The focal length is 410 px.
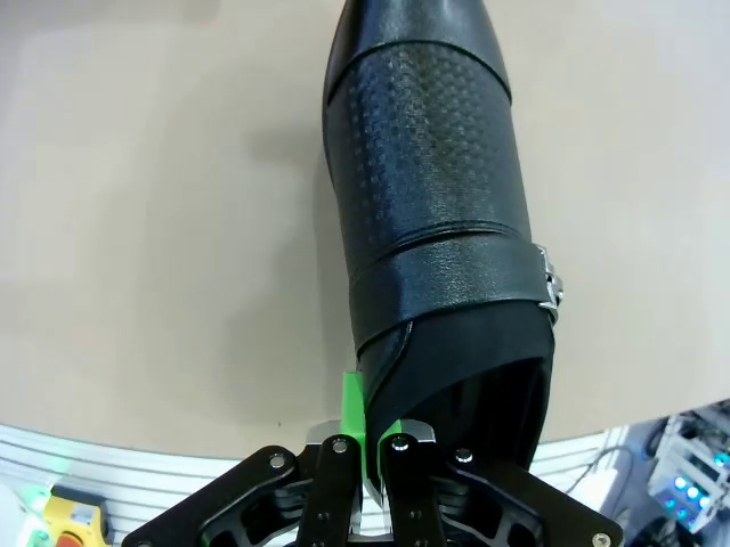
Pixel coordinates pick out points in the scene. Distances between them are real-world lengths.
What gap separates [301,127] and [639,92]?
0.26m

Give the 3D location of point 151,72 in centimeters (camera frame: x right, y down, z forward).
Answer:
(-12.0, -11.5, 18.7)

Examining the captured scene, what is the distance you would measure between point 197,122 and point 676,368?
0.47 metres

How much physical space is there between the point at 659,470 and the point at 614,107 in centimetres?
253.8

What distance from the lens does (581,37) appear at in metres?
0.23

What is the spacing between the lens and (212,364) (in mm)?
236

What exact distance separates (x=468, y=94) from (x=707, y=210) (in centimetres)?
33.9

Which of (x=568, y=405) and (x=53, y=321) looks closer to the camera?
(x=53, y=321)

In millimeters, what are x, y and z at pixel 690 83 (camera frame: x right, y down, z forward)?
(293, -178, 261)

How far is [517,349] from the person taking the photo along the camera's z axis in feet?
0.35

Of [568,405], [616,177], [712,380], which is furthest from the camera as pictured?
[712,380]

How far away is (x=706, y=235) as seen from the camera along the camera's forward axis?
305 millimetres

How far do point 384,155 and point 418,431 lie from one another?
85 millimetres

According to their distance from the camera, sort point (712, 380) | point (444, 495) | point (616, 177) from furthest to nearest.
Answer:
point (712, 380)
point (616, 177)
point (444, 495)

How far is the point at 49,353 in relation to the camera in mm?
210

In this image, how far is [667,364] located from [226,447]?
0.40 metres

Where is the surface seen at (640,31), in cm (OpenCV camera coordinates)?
(22.1, -20.1, 23.9)

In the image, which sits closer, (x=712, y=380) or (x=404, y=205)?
(x=404, y=205)

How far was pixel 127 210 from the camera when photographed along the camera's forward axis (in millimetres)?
203

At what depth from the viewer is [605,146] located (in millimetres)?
256

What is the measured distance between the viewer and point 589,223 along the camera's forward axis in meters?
0.27

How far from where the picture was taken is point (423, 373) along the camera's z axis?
109 millimetres

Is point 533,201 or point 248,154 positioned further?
point 533,201
